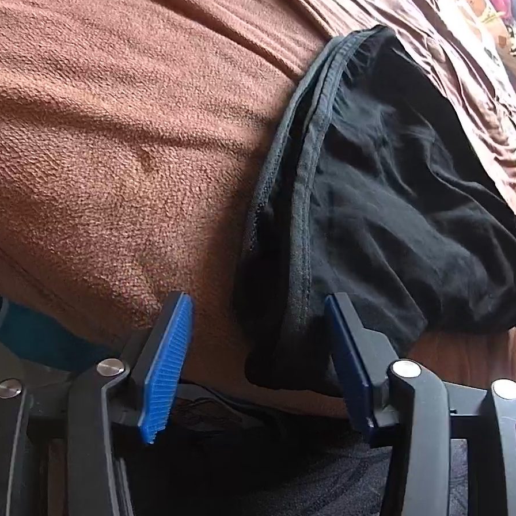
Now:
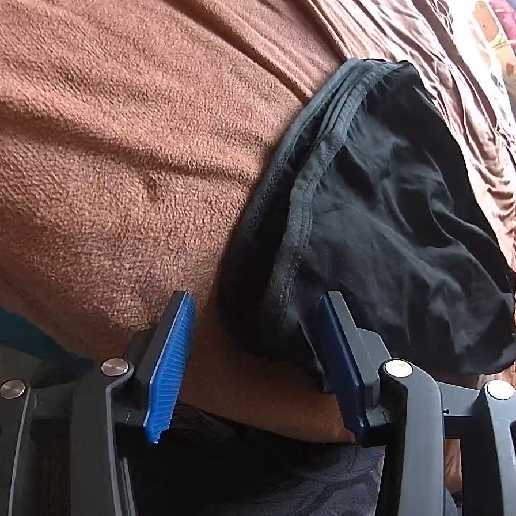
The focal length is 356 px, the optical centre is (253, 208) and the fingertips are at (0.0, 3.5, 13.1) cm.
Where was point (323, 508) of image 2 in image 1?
[360, 484]
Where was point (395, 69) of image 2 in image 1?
[372, 34]
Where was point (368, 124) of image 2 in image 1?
[355, 95]
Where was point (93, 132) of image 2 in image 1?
[84, 111]
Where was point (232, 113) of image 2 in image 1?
[220, 89]
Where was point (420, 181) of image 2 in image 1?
[417, 145]
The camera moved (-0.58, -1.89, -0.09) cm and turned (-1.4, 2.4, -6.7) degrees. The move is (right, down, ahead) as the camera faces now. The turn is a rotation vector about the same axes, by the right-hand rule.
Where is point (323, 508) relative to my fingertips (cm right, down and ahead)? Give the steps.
Same point in image 1: (360, 484)
Lens distortion: too large to triangulate
Estimated depth ≈ 11.7 cm
Right of the camera ≈ 3.2 cm
Down from the camera ≈ 13.7 cm
Offset = (right, down, depth) − fingertips = (3.2, 13.7, 11.7) − (0.0, 3.5, 13.1) = (3.2, 10.2, -1.4) cm
Between the fingers? no
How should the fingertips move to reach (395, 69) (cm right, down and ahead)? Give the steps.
Same point in image 1: (372, 34)
Lens distortion: too large to triangulate
Estimated depth ≈ 26.9 cm
Right of the camera ≈ 12.1 cm
Down from the camera ≈ -11.9 cm
Offset = (right, down, depth) − fingertips = (12.1, -11.9, 26.9) − (0.0, 3.5, 13.1) = (12.1, -15.4, 13.8) cm
Between the fingers? no
